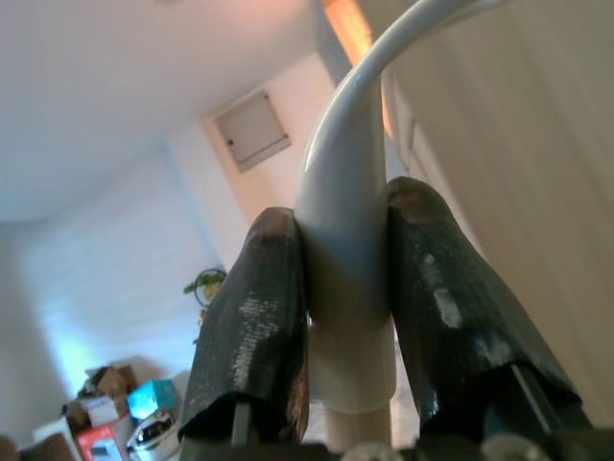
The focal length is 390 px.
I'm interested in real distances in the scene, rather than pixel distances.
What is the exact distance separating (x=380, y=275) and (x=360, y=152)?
27 millimetres

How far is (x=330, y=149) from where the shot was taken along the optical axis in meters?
0.074

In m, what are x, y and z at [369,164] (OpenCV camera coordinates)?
(0.013, -0.012, 0.075)

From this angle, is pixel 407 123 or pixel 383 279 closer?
pixel 383 279

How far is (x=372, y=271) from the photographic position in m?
0.082

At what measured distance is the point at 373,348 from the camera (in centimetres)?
9.0

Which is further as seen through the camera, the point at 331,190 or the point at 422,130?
the point at 422,130

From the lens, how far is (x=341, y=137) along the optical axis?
73 millimetres

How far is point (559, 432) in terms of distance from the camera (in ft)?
0.235

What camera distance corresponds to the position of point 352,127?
7.2cm

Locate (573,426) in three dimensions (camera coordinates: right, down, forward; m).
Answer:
(0.052, 0.039, 0.075)

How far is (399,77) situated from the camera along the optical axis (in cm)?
67.5

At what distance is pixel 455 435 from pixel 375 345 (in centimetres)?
2.4

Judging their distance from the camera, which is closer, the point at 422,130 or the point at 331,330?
the point at 331,330

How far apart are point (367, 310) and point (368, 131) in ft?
0.127

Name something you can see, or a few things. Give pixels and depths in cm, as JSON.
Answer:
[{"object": "pale broom handle", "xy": [344, 287], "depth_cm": 8.2}]

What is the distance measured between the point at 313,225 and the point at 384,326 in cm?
3.0

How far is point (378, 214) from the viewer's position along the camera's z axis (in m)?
0.079
